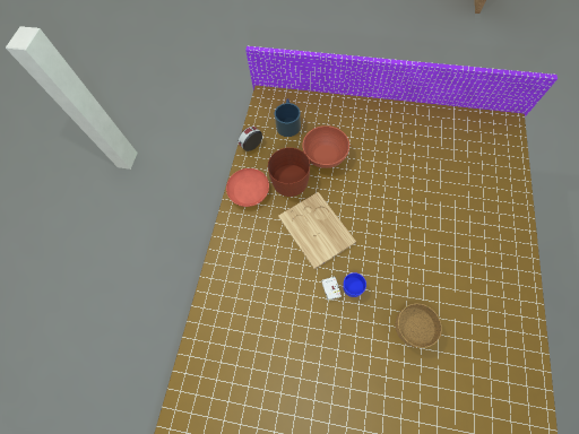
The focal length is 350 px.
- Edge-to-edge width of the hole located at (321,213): 4.8 cm
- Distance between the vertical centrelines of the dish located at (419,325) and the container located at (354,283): 19.7 cm
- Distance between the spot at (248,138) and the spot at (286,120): 19.3 cm
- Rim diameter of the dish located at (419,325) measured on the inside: 10.9 cm
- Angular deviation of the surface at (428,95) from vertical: 0°
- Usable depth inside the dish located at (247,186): 2.6 cm
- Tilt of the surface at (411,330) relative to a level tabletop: 0°
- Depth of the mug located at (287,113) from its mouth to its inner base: 6.9 cm
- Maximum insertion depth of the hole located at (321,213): 0.7 cm
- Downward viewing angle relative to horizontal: 66°
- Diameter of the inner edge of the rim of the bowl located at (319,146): 14.8 cm
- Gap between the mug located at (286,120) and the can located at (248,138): 6.3 cm
